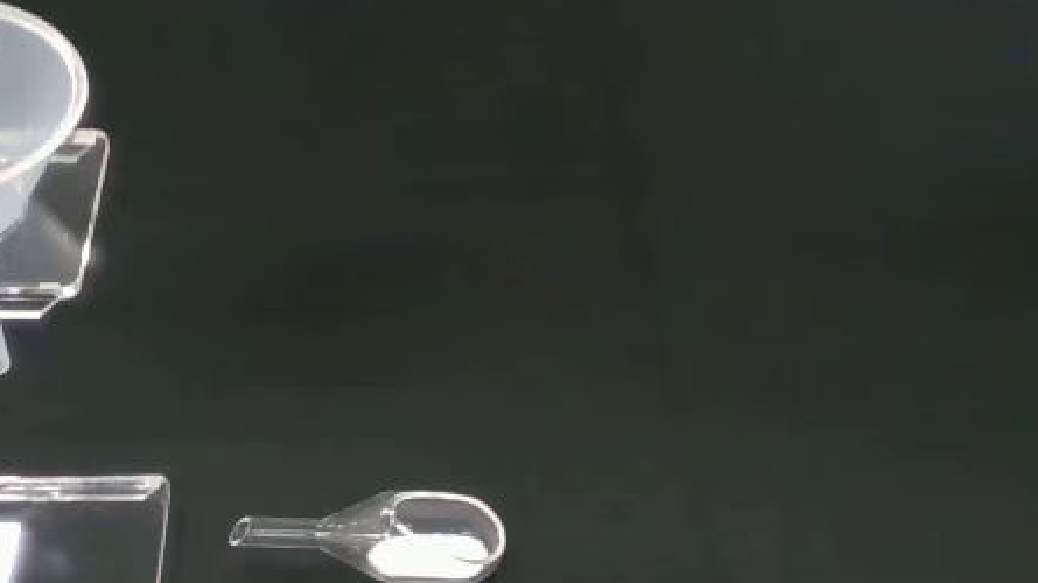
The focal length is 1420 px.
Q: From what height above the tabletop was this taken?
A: ~44.8 cm
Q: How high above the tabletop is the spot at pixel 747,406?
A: ~0.0 cm
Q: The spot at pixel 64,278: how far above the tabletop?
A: ~18.2 cm
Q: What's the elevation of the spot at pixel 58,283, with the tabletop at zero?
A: ~18.2 cm
